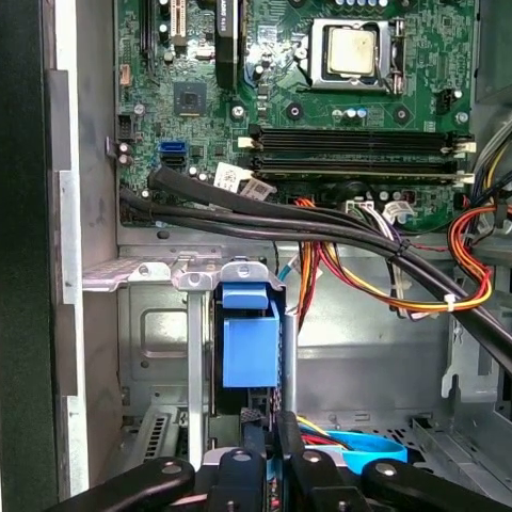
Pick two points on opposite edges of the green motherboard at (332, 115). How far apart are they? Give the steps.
Actual size ≈ 23.9 cm
Edge pixels: (118, 115), (468, 115)
Size in the image = 468 − 118 = 350 px
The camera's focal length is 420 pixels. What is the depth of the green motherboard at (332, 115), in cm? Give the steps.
Depth = focal length × actual size / size in the image = 420 × 23.9 / 350 = 28.7 cm
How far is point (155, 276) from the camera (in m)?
0.151
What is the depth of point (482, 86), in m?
0.295
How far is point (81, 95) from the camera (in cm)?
21.9
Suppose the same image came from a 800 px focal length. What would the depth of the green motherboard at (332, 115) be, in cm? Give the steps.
Depth = focal length × actual size / size in the image = 800 × 23.9 / 350 = 54.6 cm
